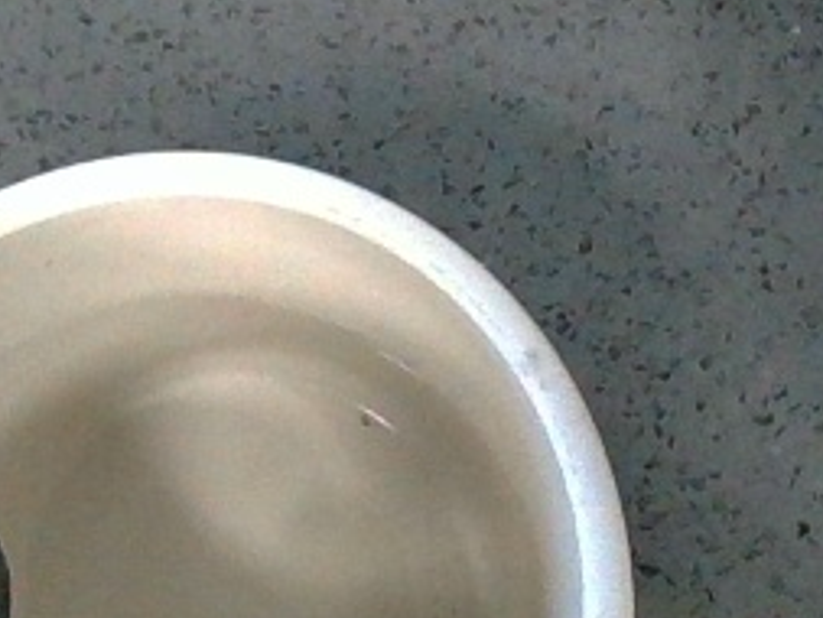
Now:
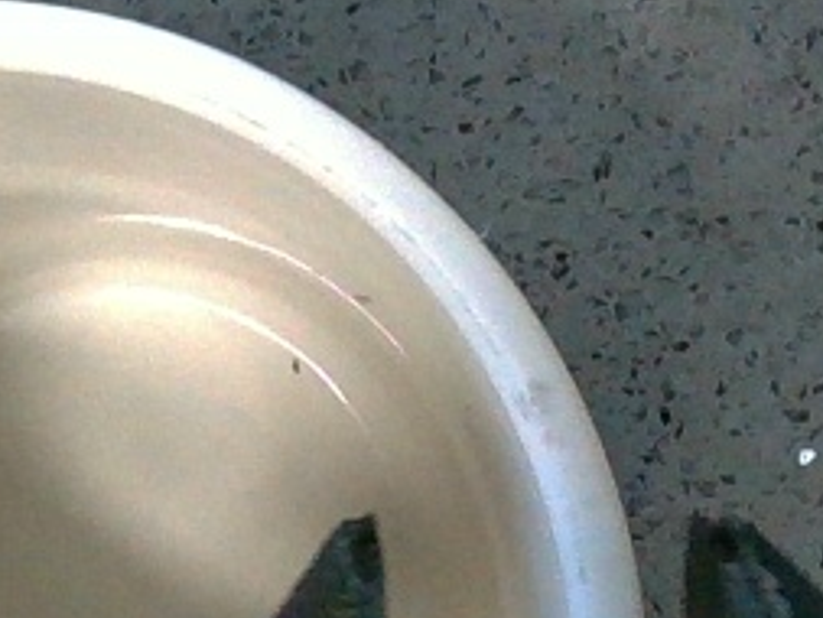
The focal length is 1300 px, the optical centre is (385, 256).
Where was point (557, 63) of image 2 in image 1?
[541, 168]
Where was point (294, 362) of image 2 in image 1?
[364, 418]
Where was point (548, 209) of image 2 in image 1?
[547, 281]
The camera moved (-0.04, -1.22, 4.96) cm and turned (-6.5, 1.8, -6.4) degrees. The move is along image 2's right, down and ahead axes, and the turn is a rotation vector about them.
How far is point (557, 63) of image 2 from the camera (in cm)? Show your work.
Match in image 1: (541, 168)
Lens distortion: small
Without the rotation = (541, 168) rotated by (6.5, -1.8, 6.4) degrees = (519, 35)
Parallax in x = 519 - 557 = -38 px
Pixels from centre = 519 - 385 = 134 px
Depth = (focal length * move right - pixels from centre * move ahead) / parallax = (1300 * (-0.04) - 134 * 4.96) / (-38) = (-52 - 664.64) / (-38) = -716.64 / (-38) = 18.9 cm
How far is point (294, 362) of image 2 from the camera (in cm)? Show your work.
Match in image 1: (364, 418)
Lens distortion: small
Without the rotation = (364, 418) rotated by (6.5, -1.8, 6.4) degrees = (314, 264)
Parallax in y = 264 - 362 = -98 px
Pixels from centre = 264 - 256 = 8 px
Depth = (focal length * move down - pixels from centre * move ahead) / parallax = (1300 * (-1.22) - 8 * 4.96) / (-98) = (-1586 - 39.68) / (-98) = -1625.68 / (-98) = 16.6 cm
